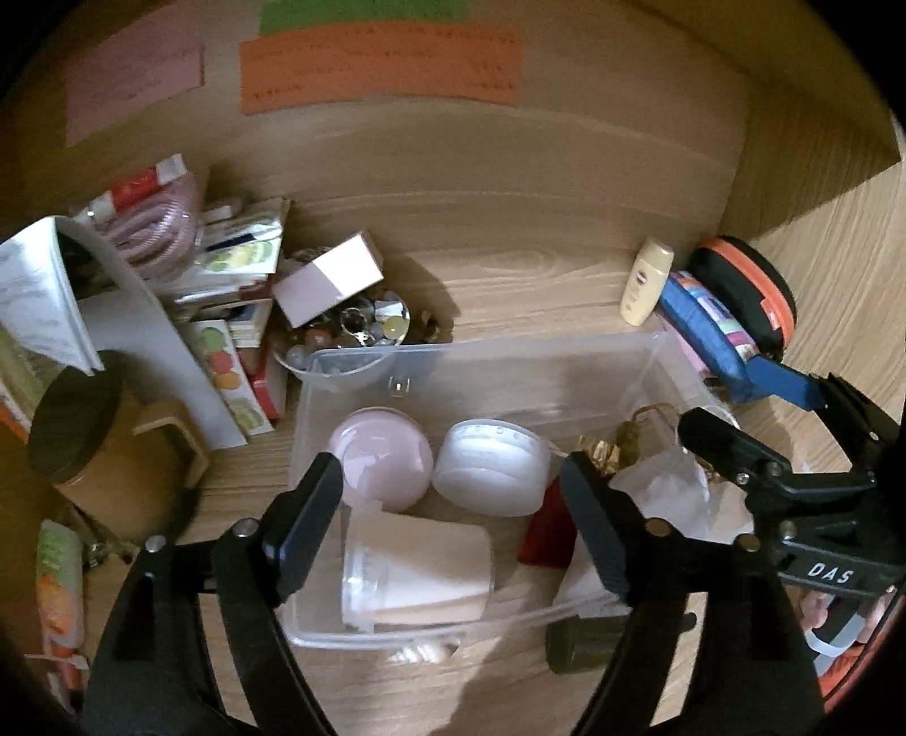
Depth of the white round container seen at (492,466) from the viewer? Around 17.1 centimetres.
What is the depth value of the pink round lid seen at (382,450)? About 17.8 centimetres from the camera.
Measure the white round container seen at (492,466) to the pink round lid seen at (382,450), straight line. My estimate is 5.8 centimetres.
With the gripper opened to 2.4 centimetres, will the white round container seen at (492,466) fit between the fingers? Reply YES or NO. NO
